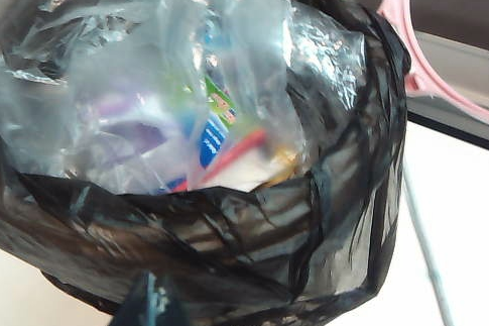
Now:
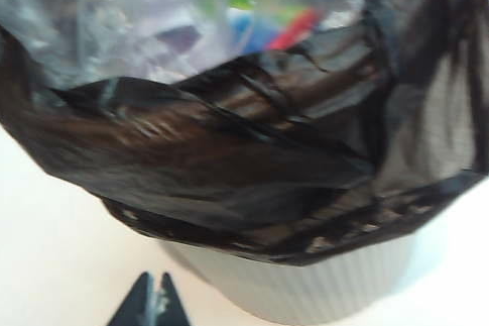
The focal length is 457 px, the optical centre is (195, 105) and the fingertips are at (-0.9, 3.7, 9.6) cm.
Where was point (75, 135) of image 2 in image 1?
[40, 236]
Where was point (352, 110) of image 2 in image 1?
[287, 257]
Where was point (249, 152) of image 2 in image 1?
[197, 279]
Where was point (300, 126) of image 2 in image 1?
[244, 265]
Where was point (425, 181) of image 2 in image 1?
[326, 291]
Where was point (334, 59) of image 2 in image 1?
[280, 214]
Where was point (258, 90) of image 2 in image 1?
[216, 230]
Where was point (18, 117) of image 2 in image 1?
out of view
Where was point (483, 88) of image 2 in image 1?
[383, 225]
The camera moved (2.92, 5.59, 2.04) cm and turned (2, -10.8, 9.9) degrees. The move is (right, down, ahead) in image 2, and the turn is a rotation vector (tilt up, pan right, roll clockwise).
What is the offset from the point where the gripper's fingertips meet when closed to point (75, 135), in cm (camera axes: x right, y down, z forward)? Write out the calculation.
Same point in image 1: (40, 236)
Lens distortion: small
Corrected for the turn = (40, 236) rotated by (-2, 10.8, -9.9) degrees = (155, 265)
Shift in y = 265 - 135 = 130 px
Pixels from centre = 265 - 105 = 160 px
Depth = (focal length × move down - pixels from centre × move ahead) / shift = (457 × 5.59 - 160 × 2.04) / 130 = (2554.63 - 326.4) / 130 = 2228.23 / 130 = 17.1 cm
Right of the camera = (x - centre x) × depth / focal length = (75 - 195) × 17.1 / 457 = -4.5 cm
Down from the camera = (y - centre y) × depth / focal length = (135 - 105) × 17.1 / 457 = 1.1 cm
Offset = (right, down, depth) - fingertips = (-4.5, 1.1, 17.1) - (-0.9, 3.7, 9.6) = (-3.6, -2.6, 7.5) cm
Is that point where the fingertips would close? no
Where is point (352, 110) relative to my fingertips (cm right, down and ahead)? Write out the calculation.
Same point in image 1: (287, 257)
Lens distortion: small
Corrected for the turn = (287, 257) rotated by (-2, 10.8, -9.9) degrees = (412, 258)
Shift in y = 258 - 110 = 148 px
Pixels from centre = 258 - 105 = 153 px
Depth = (focal length × move down - pixels from centre × move ahead) / shift = (457 × 5.59 - 153 × 2.04) / 148 = (2554.63 - 312.12) / 148 = 2242.51 / 148 = 15.2 cm
Right of the camera = (x - centre x) × depth / focal length = (352 - 195) × 15.2 / 457 = 5.2 cm
Down from the camera = (y - centre y) × depth / focal length = (110 - 105) × 15.2 / 457 = 0.2 cm
Offset = (right, down, depth) - fingertips = (5.2, 0.2, 15.2) - (-0.9, 3.7, 9.6) = (6.1, -3.5, 5.6) cm
Is that point where the fingertips would close? no
